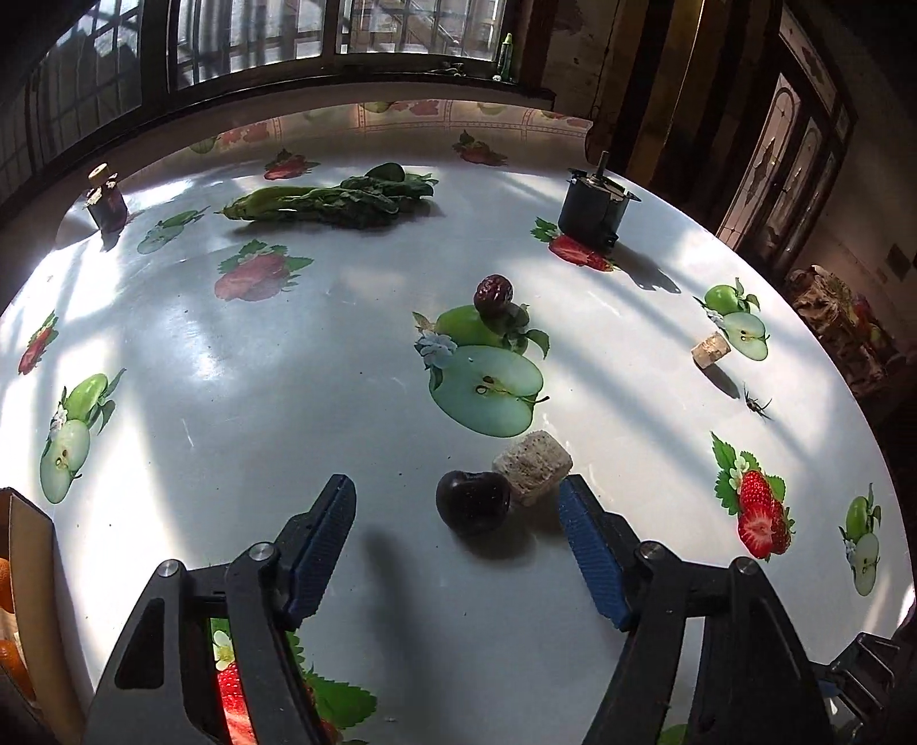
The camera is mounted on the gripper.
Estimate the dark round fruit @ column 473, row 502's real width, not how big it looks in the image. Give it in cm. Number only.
2.6
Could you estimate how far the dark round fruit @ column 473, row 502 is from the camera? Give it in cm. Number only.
12.0
